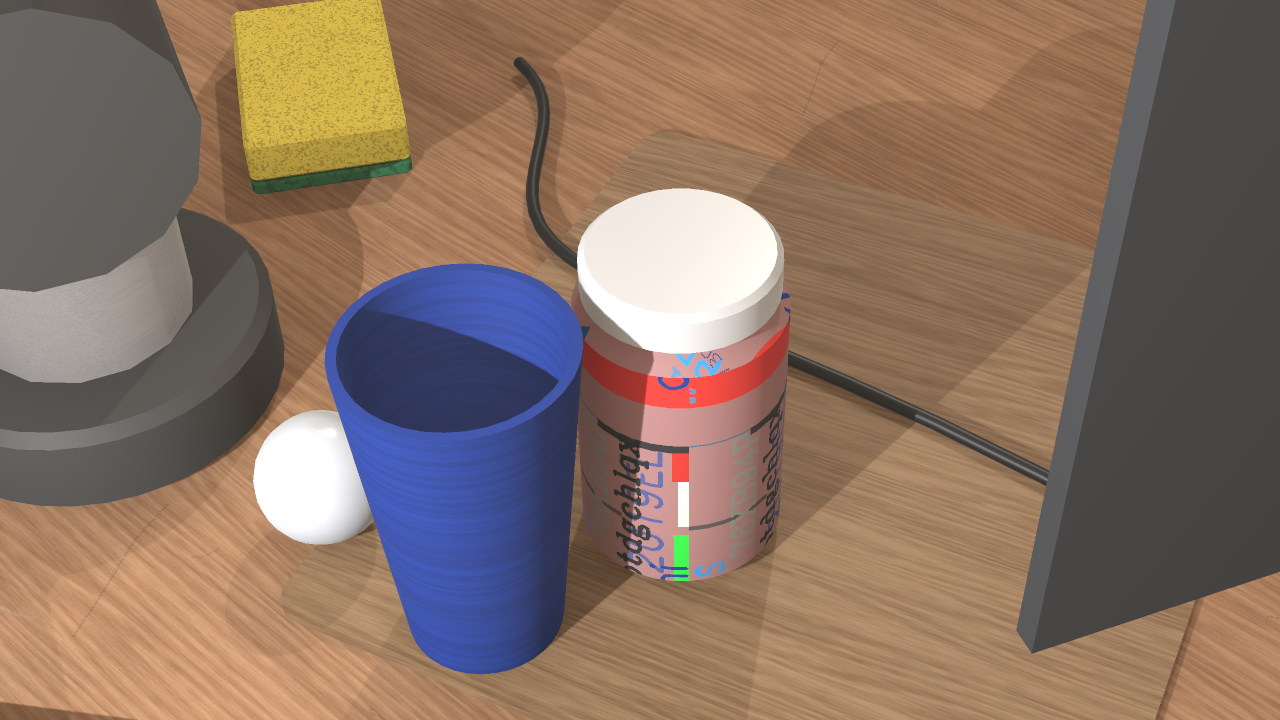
How far is the jar at 682,382 away from the ball at 311,480? Measure in centimeters. Digits only.
12.8
Looking at this photo, is the sponge at 318,95 or the cup at 472,488 farther from where the picture was taken?
sponge
What's the depth to the surface at 88,254? Measure in centimeters. Digits only.
53.7
How far do you reckon the sponge at 318,95 is from the cup at 472,488? Measure in centimeters. Digits only.
29.8
Is the ball at 311,480 less than 40 cm from the camera?
No.
Looking at this photo, is the surface at 265,534 farther from the camera than the jar at 682,382?
Yes.
Of the surface at 171,193 and the surface at 191,246, which has the smaller depth?
surface at 171,193
Let me know the depth of the surface at 138,437. Measure in centimeters. Digits only.
57.7
